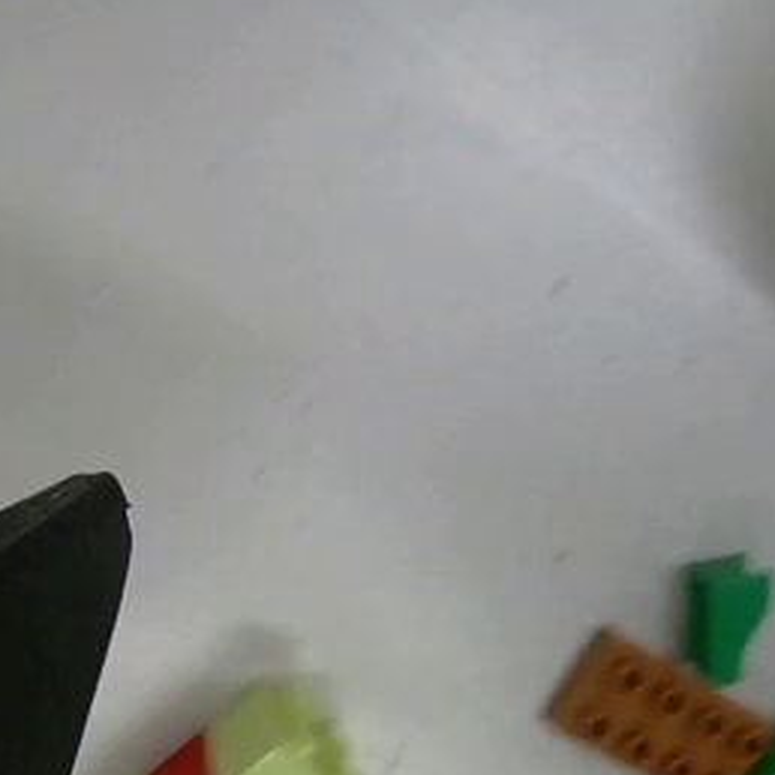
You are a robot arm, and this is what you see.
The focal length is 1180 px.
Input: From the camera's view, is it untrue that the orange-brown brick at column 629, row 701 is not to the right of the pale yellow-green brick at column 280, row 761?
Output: yes
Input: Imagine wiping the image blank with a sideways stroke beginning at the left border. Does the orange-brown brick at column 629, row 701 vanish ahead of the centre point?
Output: no
